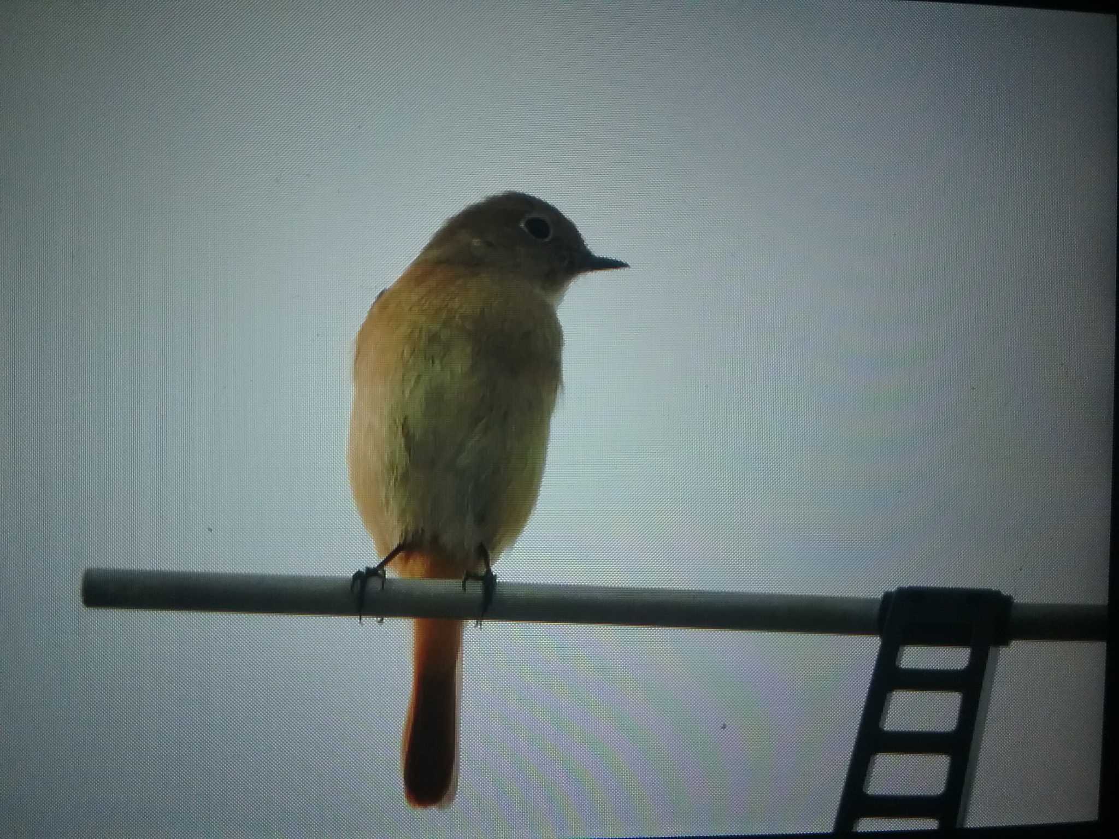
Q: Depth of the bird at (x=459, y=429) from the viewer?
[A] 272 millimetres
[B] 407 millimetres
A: A
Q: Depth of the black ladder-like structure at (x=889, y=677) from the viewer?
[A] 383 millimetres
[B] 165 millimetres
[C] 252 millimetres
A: C
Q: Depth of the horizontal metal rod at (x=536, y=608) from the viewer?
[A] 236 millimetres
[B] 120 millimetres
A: A
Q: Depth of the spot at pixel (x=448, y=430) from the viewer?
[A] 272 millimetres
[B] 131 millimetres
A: A
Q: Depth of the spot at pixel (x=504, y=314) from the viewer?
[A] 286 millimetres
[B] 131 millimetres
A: A
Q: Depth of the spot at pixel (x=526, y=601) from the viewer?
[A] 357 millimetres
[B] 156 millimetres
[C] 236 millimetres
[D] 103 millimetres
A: C
